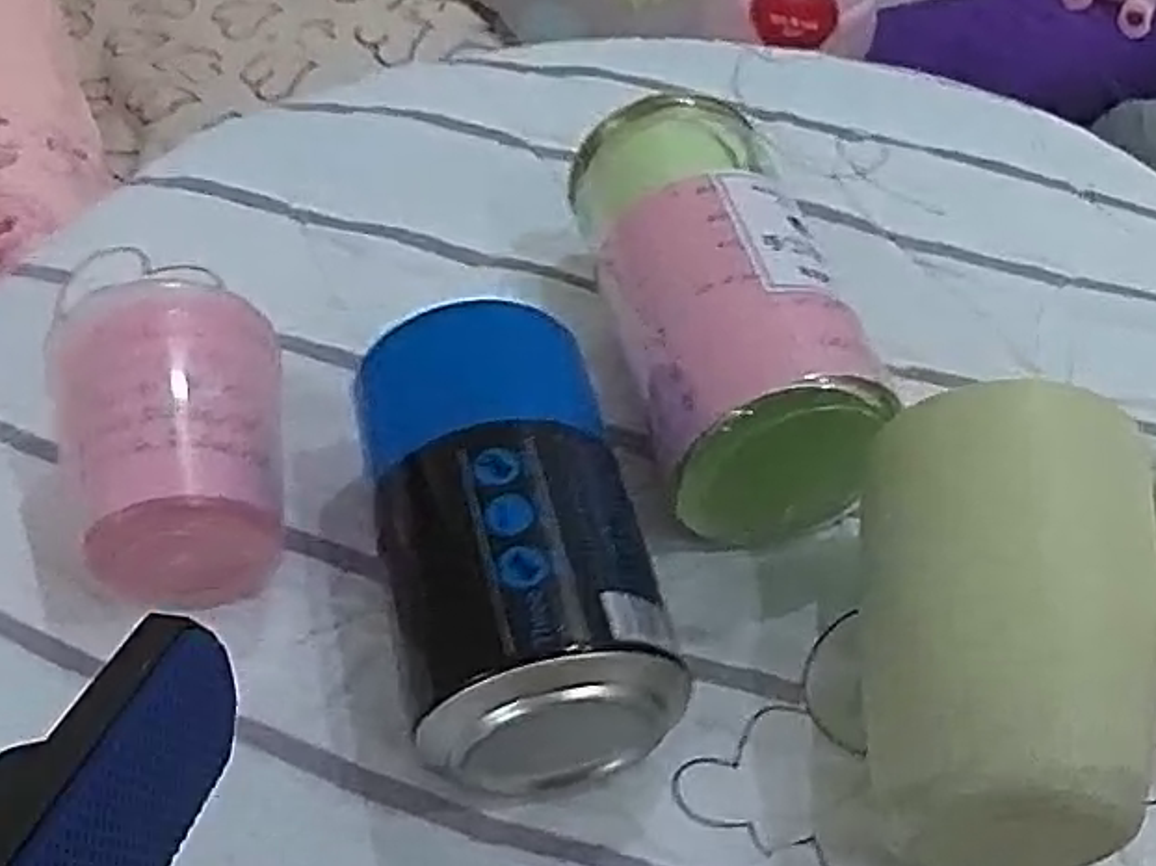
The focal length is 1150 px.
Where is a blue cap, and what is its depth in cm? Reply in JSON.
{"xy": [482, 380], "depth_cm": 27.4}
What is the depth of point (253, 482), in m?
0.267
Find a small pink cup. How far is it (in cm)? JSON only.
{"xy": [170, 448], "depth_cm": 25.6}
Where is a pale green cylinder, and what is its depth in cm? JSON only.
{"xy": [1006, 625], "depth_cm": 23.3}
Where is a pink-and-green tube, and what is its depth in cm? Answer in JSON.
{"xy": [736, 328], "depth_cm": 29.7}
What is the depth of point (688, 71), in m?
0.498
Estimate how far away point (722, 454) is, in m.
0.289
